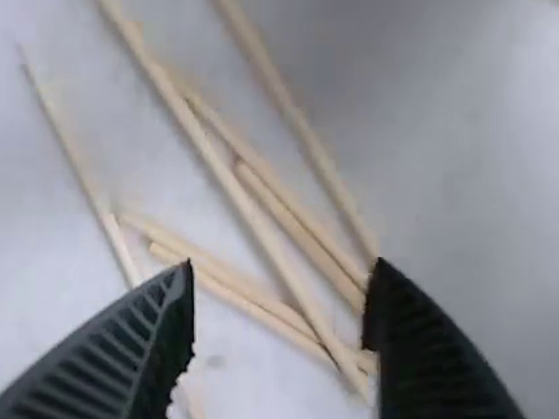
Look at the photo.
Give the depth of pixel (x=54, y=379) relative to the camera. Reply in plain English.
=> In this image, the depth of pixel (x=54, y=379) is roughly 9.4 centimetres.
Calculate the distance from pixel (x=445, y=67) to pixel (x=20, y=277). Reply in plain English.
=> Pixel (x=20, y=277) lies at a distance from pixel (x=445, y=67) of about 16.5 centimetres.
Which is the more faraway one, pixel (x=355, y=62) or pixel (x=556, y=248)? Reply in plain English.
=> Out of pixel (x=355, y=62) and pixel (x=556, y=248), the one further from the camera is pixel (x=556, y=248).
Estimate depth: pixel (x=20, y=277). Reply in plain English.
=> Pixel (x=20, y=277) sits 21.7 centimetres from the camera.
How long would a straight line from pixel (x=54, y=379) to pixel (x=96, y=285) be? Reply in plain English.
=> Going straight from pixel (x=54, y=379) to pixel (x=96, y=285) covers 13.2 centimetres.
